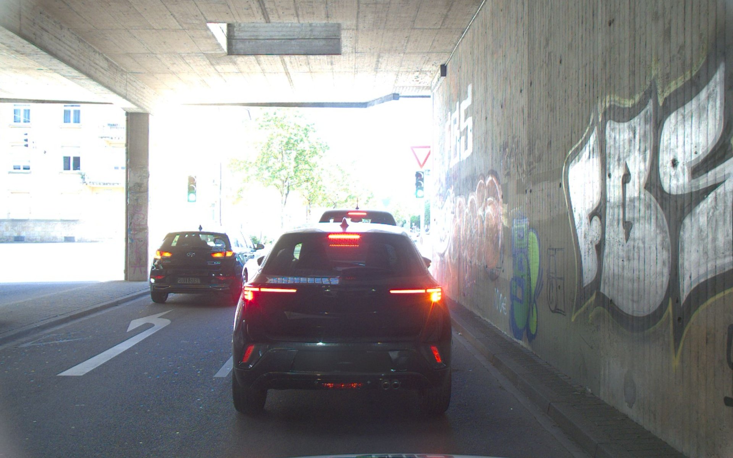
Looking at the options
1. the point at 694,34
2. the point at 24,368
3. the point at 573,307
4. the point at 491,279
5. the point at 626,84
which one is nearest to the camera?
the point at 694,34

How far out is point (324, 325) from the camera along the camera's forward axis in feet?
14.8

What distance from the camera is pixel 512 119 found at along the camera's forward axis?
8.28 metres

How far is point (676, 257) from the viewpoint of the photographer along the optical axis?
13.7ft

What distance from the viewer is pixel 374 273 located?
15.3 ft

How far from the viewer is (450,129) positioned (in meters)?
13.3

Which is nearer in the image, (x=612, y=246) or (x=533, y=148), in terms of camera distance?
(x=612, y=246)

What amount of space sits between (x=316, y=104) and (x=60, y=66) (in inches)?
306

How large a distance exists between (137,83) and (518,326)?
35.0ft

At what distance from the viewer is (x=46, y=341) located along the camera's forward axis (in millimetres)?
7952

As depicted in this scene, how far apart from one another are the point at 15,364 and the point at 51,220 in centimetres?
4515

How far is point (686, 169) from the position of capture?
4.06 m

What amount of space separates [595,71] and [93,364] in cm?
589

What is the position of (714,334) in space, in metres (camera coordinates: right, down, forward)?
(2.08, 0.63, 3.74)

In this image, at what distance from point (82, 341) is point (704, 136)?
24.1 feet

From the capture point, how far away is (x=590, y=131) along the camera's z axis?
5674mm

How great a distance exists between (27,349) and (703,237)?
7.37 m

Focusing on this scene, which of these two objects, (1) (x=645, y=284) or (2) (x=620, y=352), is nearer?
(1) (x=645, y=284)

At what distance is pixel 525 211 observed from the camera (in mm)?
7715

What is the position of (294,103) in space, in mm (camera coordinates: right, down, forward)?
(-2220, -3305, 17505)

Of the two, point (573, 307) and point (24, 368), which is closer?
point (573, 307)

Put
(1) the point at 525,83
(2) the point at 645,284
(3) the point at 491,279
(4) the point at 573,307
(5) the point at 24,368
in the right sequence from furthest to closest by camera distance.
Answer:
1. (3) the point at 491,279
2. (1) the point at 525,83
3. (5) the point at 24,368
4. (4) the point at 573,307
5. (2) the point at 645,284

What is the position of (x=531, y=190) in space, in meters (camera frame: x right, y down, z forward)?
(1.92, -0.40, 7.43)
